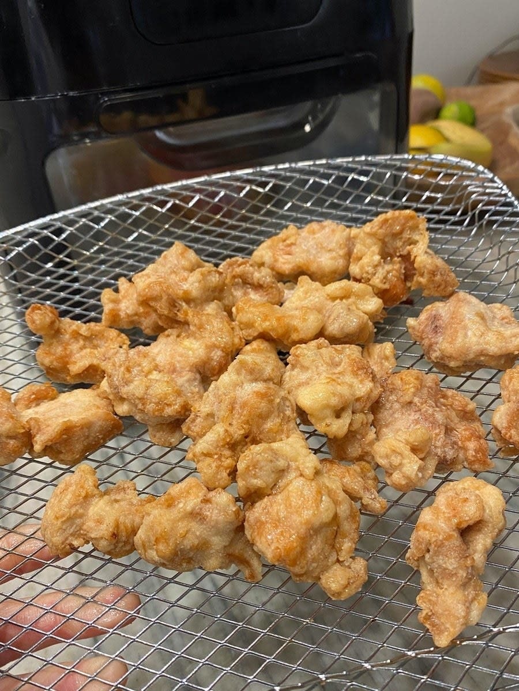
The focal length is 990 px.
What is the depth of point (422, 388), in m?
0.48
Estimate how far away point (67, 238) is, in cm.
61.5
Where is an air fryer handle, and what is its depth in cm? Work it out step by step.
Pixel: (239, 137)
Endpoints: (149, 153), (333, 117)
Apparent size = sqrt((333 - 149)**2 + (153 - 117)**2) = 187 px
Actual size ~ 12.5 cm
Distance from the camera = focal length * actual size / apparent size = 990 * 12.5 / 187 = 66.2 cm
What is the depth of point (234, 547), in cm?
43.7
